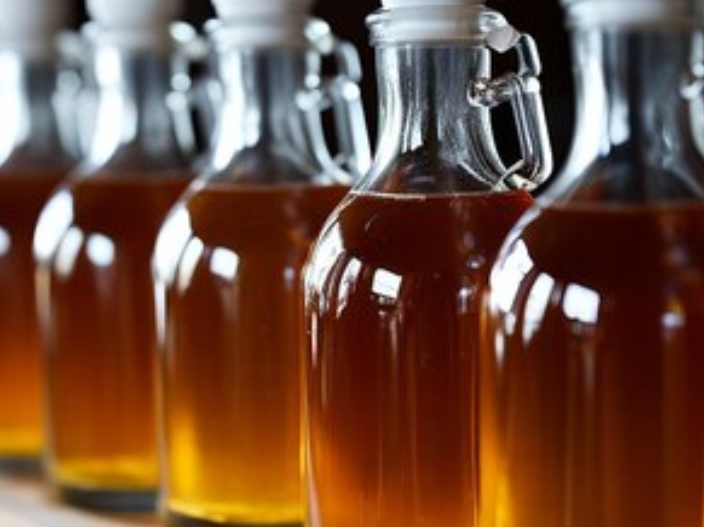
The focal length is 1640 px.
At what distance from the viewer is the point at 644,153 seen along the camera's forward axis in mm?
451

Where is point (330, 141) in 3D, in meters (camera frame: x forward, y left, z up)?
(0.76, 0.01, 0.06)

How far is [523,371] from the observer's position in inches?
17.3

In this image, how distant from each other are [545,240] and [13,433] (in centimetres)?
36

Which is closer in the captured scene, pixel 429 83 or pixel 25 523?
pixel 429 83

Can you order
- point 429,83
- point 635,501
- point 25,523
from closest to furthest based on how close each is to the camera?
point 635,501
point 429,83
point 25,523

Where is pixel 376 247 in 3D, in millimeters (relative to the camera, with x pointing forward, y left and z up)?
(501, -7, 5)

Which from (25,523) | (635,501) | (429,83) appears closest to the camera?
(635,501)

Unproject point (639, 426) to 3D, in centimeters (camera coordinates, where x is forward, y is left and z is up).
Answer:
(43, -7, -4)

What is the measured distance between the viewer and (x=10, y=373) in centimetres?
73

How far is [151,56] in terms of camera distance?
26.4 inches

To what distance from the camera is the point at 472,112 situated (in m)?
0.52

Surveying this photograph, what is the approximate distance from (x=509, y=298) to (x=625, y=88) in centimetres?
7

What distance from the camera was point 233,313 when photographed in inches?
22.5

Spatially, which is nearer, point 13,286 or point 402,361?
point 402,361

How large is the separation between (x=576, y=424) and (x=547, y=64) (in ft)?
1.09

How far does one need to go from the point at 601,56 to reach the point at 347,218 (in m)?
0.10

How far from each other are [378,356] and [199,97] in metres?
0.33

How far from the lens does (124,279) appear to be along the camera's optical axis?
2.13ft

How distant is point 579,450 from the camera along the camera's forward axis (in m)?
0.43

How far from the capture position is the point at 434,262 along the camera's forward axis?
0.50 meters

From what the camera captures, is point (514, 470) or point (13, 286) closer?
point (514, 470)

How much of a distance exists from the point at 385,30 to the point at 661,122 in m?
0.10
